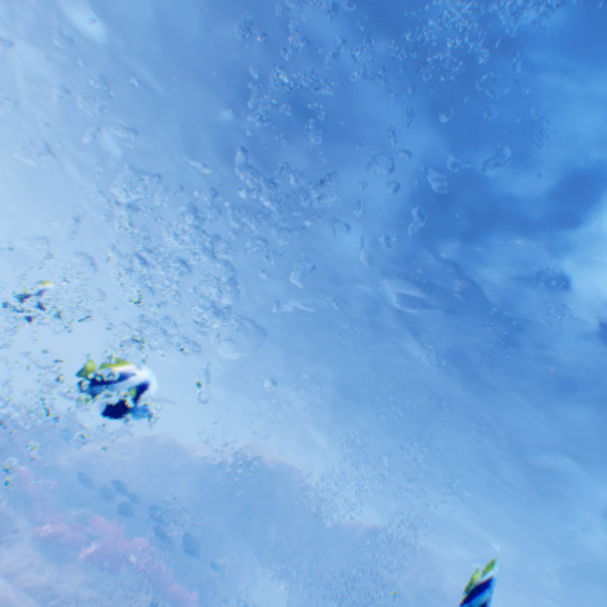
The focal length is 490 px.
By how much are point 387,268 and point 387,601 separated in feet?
50.8

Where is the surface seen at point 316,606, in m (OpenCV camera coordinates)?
(0.74, 14.36, 23.41)

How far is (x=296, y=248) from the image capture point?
18.0 metres

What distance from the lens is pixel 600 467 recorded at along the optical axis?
14.5 meters

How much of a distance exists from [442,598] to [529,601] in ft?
32.8

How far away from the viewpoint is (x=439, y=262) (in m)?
13.2

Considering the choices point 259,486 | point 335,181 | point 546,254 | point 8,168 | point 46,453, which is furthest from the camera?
point 8,168

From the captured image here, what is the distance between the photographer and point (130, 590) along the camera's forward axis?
1517 centimetres

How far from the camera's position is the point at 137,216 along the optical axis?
26.6 meters

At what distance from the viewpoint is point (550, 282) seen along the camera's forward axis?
1106 cm

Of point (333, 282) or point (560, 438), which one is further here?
point (333, 282)

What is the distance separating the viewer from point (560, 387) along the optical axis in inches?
523

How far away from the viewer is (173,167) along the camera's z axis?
2012cm

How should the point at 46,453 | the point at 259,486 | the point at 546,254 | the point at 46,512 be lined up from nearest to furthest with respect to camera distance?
the point at 546,254 → the point at 46,512 → the point at 46,453 → the point at 259,486

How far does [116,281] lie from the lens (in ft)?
129

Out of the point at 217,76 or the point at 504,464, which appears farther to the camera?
the point at 504,464

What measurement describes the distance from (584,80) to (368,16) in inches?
175

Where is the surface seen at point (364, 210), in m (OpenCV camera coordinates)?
(1.80, -2.66, 13.95)

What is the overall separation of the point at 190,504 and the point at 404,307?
44.9 feet

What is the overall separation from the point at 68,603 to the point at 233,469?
1054 cm

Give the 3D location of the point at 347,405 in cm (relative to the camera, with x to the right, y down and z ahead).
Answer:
(239, 527, 2529)

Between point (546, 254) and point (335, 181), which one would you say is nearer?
point (546, 254)

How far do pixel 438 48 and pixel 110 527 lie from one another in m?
17.8
